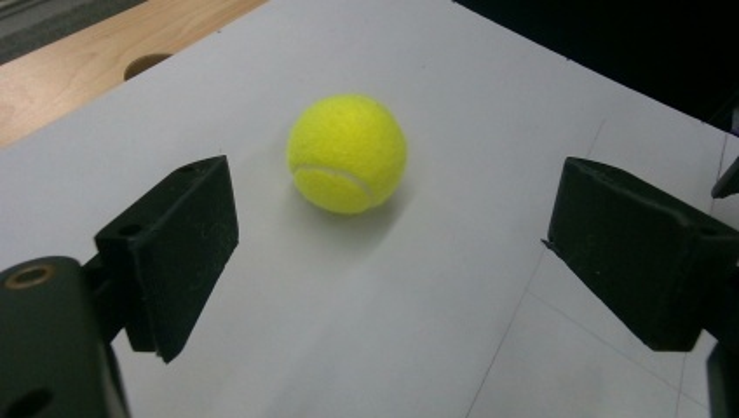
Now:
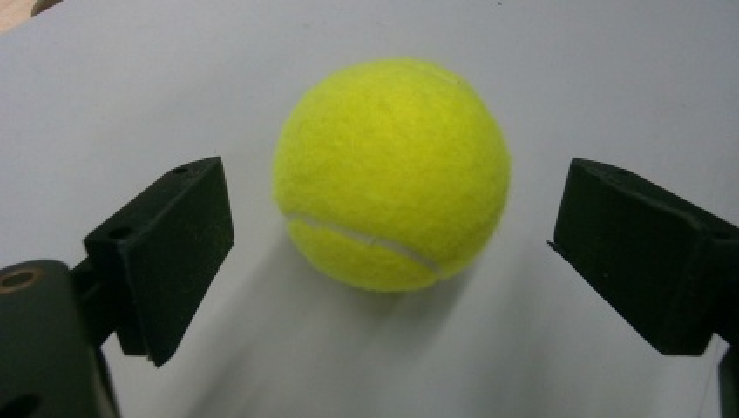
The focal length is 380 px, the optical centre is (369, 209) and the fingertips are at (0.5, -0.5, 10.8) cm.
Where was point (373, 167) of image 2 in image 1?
[336, 138]
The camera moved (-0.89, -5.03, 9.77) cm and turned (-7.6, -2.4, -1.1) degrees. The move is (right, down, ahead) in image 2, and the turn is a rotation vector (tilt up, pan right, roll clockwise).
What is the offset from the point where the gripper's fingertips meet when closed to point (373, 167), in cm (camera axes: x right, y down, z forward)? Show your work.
In image 1: (336, 138)
Lens distortion: small
With the camera's turn undone = (336, 138) rotated by (7.6, 2.4, 1.1) degrees = (353, 84)
Disparity in y = 84 - 167 = -83 px
Pixels from centre = 84 - 209 = -125 px
Depth = (focal length × move down - pixels from centre × move ahead) / disparity = (380 × (-5.03) - (-125) × 9.77) / (-83) = (-1911.4 - (-1221.25)) / (-83) = -690.15 / (-83) = 8.3 cm
Right of the camera = (x - centre x) × depth / focal length = (373 - 369) × 8.3 / 380 = 0.1 cm
Down from the camera = (y - centre y) × depth / focal length = (167 - 209) × 8.3 / 380 = -0.9 cm
From the fingertips = (right, down, depth) - fingertips = (0.1, -0.9, 8.3) - (0.5, -0.5, 10.8) = (-0.4, -0.4, -2.5) cm
Between the fingers? maybe
